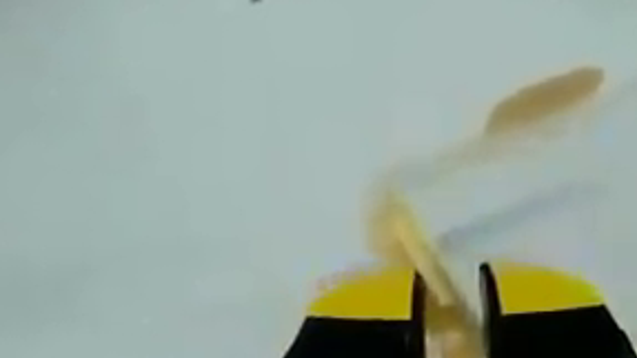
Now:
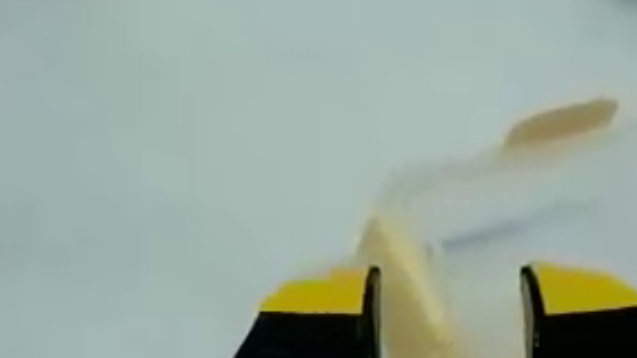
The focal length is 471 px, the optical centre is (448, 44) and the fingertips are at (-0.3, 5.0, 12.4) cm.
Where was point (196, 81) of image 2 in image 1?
[189, 108]
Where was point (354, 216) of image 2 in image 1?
[351, 217]
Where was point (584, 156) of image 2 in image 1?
[582, 126]
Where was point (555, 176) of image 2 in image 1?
[553, 150]
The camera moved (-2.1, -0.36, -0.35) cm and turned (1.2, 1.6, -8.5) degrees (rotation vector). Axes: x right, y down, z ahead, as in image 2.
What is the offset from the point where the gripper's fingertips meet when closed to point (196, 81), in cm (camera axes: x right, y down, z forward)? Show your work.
In image 1: (189, 108)
Lens distortion: too large to triangulate
Depth by eye ≈ 28.5 cm
Right of the camera ≈ -17.0 cm
Down from the camera ≈ 2.5 cm
Offset = (right, down, depth) − fingertips = (-17.0, 2.5, 28.5) − (-0.3, 5.0, 12.4) = (-16.7, -2.5, 16.1) cm
Would the fingertips close on that exact spot? no
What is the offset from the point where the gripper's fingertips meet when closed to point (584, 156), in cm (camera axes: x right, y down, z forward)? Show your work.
In image 1: (582, 126)
Lens distortion: small
Without the rotation = (582, 126) rotated by (-1.2, -1.6, 8.5) degrees = (554, 153)
Disparity in x = 554 − 584 = -30 px
Pixels from centre = 554 − 448 = 106 px
Depth = (focal length × move right − pixels from centre × move ahead) ÷ disparity = (471 × (-2.1) − 106 × (-0.35)) ÷ (-30) = (-989.1 − (-37.1)) ÷ (-30) = -952 ÷ (-30) = 31.7 cm
Right of the camera ≈ 9.7 cm
Down from the camera ≈ 8.0 cm
Offset = (right, down, depth) − fingertips = (9.7, 8.0, 31.7) − (-0.3, 5.0, 12.4) = (10.0, 3.0, 19.3) cm
Would the fingertips close on that exact spot? no
